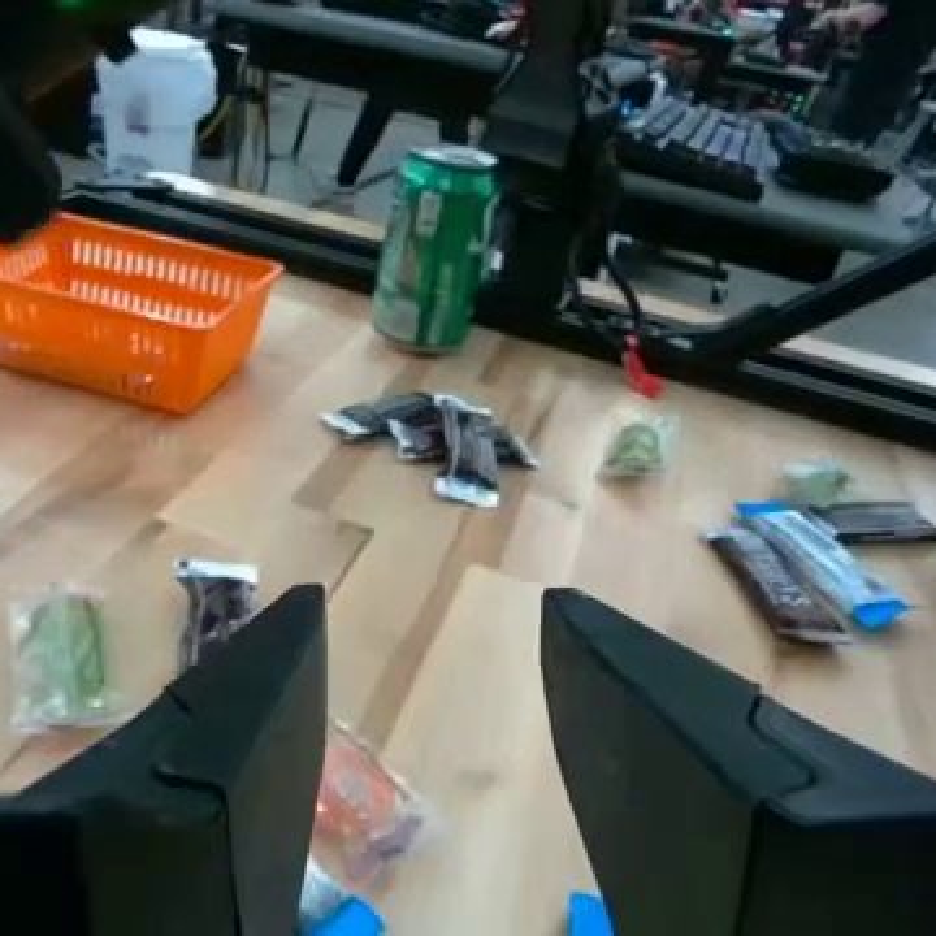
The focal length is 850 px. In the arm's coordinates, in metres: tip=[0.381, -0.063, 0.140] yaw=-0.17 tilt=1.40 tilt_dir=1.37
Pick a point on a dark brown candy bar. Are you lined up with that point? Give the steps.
Dark brown candy bar: pixel (802, 622)
Going straight down, the gripper lands: below the image
Error right in the image ≈ 0.201 m
Error up in the image ≈ 0.189 m
Image right, in the arm's axes = (cos(yaw), sin(yaw)) = (cos(-0.17), sin(-0.17)) = (0.986, -0.169)
Image up, in the arm's axes = (-sin(yaw), cos(yaw)) = (0.169, 0.986)
Move = error right * image right + error up * image up = 0.201 * (0.986, -0.169) + 0.189 * (0.169, 0.986) = (0.230, 0.152) m
New position = tip + move = (0.381, -0.063) + (0.230, 0.152) = (0.611, 0.089) m
Distance to move = sqrt(0.230^2 + 0.152^2) = 0.276 m
Lined up (within 0.02 m)? 0.276 >= 0.02, so no
